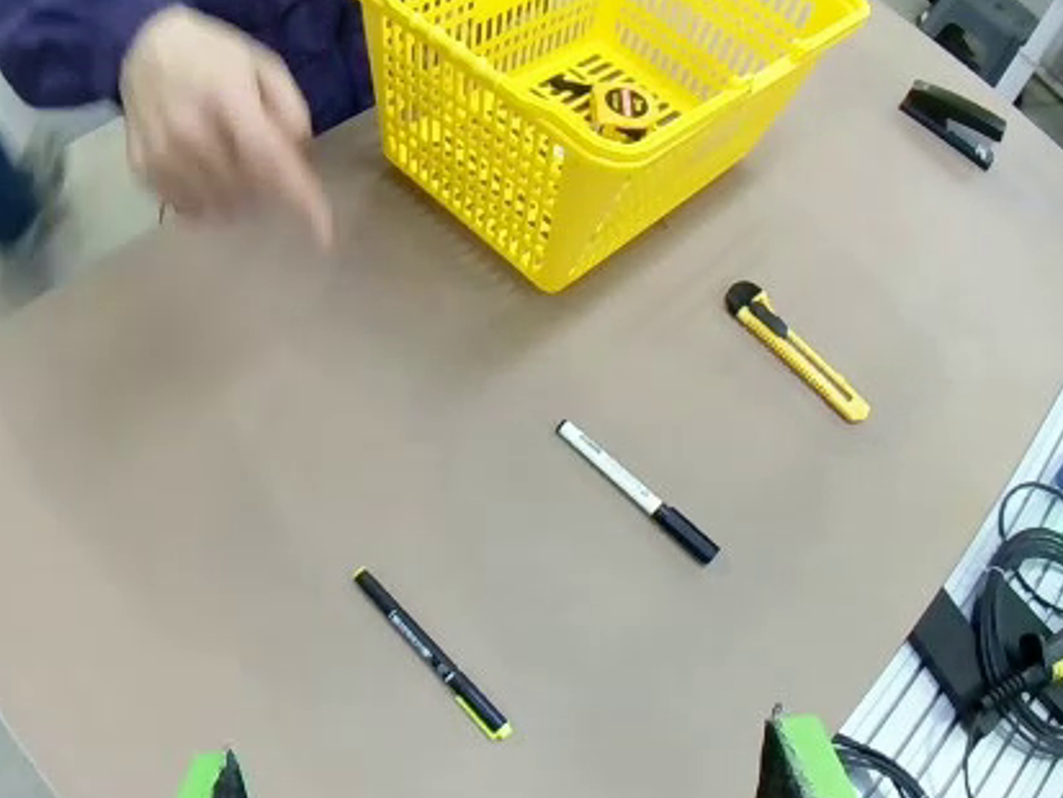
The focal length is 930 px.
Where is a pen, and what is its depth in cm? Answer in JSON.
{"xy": [425, 655], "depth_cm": 54.6}
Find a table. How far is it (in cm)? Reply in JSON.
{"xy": [214, 397], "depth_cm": 61.2}
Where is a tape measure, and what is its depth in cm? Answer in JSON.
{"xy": [613, 96], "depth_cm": 77.8}
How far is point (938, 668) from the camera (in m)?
0.73
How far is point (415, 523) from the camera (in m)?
0.59
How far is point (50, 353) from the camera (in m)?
0.61
